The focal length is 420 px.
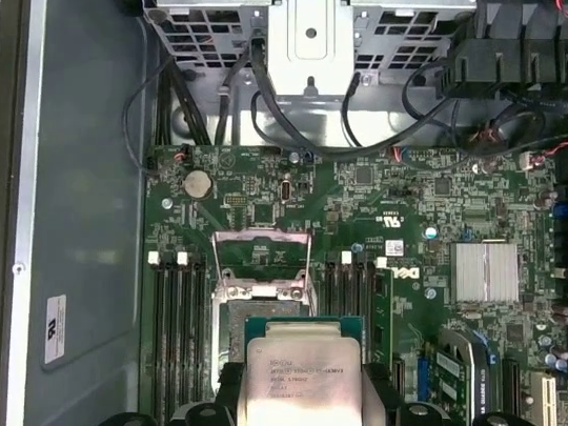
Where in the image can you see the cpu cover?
(285,237)

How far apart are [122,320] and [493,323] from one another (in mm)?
261

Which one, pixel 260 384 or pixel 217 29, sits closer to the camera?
pixel 260 384

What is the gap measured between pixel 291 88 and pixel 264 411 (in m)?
0.164

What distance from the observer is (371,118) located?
1.074 ft

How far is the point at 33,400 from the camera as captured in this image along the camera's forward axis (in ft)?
0.584

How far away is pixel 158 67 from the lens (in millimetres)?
303

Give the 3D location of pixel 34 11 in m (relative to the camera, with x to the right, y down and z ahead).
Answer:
(-0.101, -0.082, 0.167)

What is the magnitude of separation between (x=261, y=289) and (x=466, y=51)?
7.86 inches

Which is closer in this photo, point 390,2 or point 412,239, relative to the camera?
point 390,2

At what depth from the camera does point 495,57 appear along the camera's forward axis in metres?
0.240

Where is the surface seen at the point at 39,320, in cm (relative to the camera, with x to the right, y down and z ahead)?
(-10.9, 4.8, 18.4)

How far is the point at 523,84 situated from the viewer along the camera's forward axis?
24.2 cm

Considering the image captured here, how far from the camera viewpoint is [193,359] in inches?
11.82

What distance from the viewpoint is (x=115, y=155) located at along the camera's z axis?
0.262 metres

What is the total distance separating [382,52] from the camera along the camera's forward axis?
295mm

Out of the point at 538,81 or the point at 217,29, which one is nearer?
the point at 538,81

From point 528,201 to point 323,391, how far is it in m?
0.239
